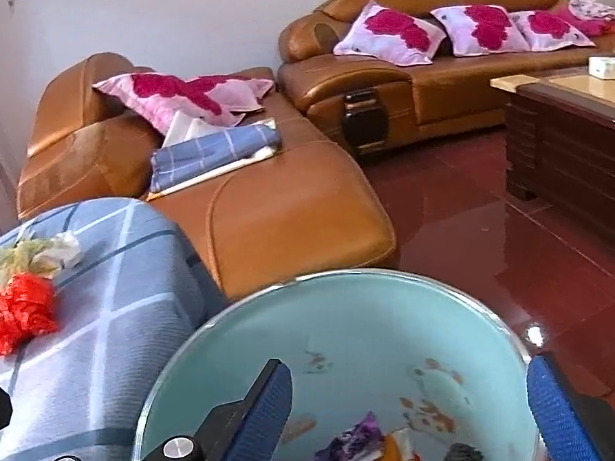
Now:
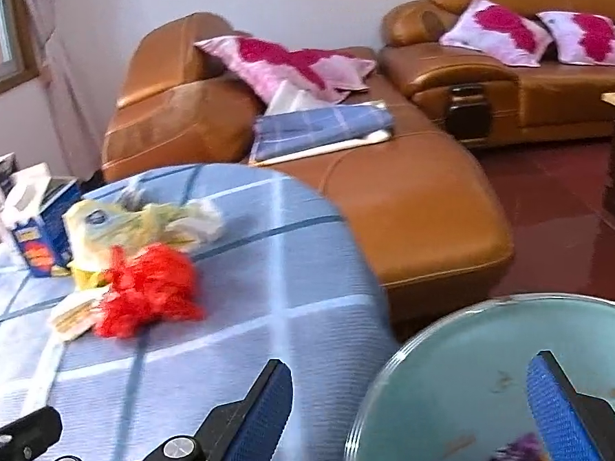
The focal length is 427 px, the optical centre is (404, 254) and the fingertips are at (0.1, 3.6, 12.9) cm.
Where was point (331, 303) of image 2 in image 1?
[142, 302]
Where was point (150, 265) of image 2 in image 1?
[16, 290]
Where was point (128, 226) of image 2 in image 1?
[5, 262]
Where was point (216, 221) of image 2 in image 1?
[75, 249]
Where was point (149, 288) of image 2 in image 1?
[16, 310]
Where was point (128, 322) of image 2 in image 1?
[8, 341]
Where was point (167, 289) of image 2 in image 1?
[29, 308]
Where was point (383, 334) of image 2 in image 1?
[182, 324]
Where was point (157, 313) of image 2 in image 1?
[26, 330]
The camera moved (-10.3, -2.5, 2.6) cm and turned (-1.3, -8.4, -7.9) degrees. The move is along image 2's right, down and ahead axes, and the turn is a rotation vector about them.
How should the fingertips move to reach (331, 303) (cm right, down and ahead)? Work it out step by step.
In image 1: (142, 302)
Lens distortion: too large to triangulate
Depth ≈ 25.4 cm
Right of the camera = (x − centre x) × depth / focal length = (331 − 404) × 25.4 / 427 = -4.3 cm
Down from the camera = (y − centre y) × depth / focal length = (303 − 254) × 25.4 / 427 = 2.9 cm
From the fingertips = (right, down, depth) − fingertips = (-4.3, 2.9, 25.4) − (0.1, 3.6, 12.9) = (-4.4, -0.7, 12.5) cm
If I closed now, would that point be between the fingertips? no
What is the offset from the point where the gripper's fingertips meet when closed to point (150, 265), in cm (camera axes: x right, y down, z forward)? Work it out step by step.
In image 1: (16, 290)
Lens distortion: too large to triangulate
Depth ≈ 24.7 cm
Right of the camera ≈ -16.9 cm
Down from the camera ≈ 0.7 cm
From the fingertips = (right, down, depth) − fingertips = (-16.9, 0.7, 24.7) − (0.1, 3.6, 12.9) = (-17.0, -2.9, 11.8) cm
If I closed now, would that point be between the fingertips? no
